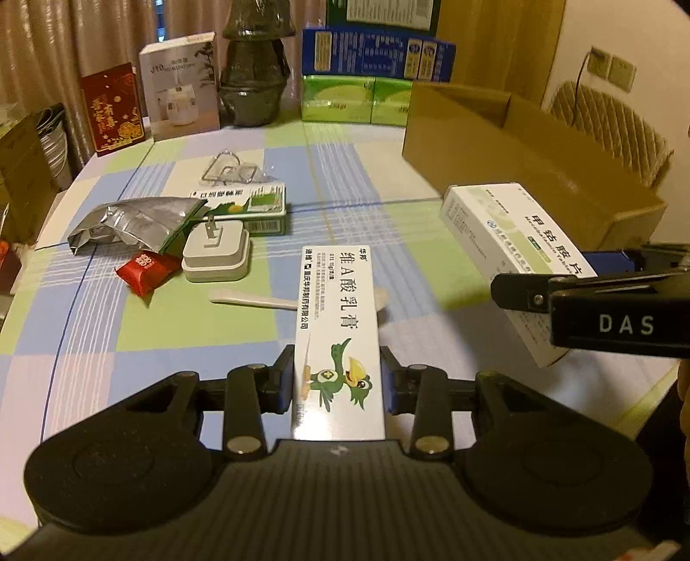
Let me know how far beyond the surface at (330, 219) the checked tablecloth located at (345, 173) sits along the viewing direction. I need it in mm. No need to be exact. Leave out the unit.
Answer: 74
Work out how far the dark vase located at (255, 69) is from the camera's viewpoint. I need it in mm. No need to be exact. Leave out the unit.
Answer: 455
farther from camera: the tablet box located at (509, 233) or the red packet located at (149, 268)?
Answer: red packet
